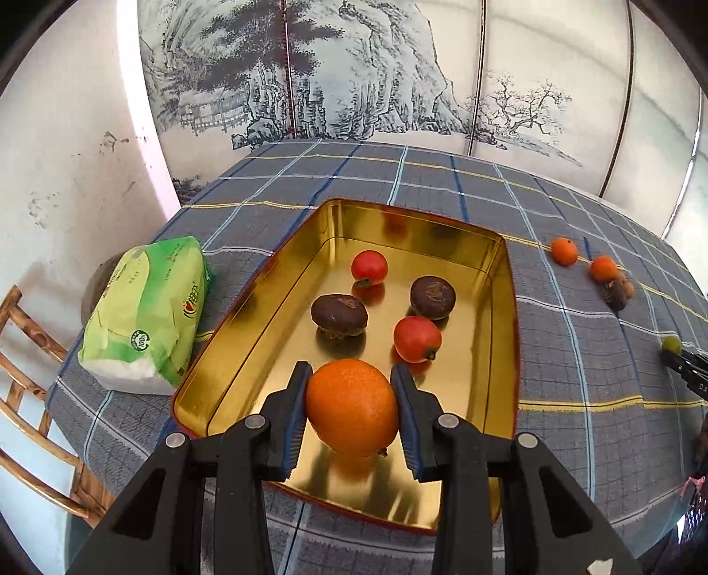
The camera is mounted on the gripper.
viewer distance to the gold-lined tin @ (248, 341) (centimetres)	18.9
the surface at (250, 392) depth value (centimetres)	17.6
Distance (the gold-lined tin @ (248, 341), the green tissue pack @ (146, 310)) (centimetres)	8.3
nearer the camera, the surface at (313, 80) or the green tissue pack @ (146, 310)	green tissue pack @ (146, 310)
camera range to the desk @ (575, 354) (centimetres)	18.8
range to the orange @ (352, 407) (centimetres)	8.7
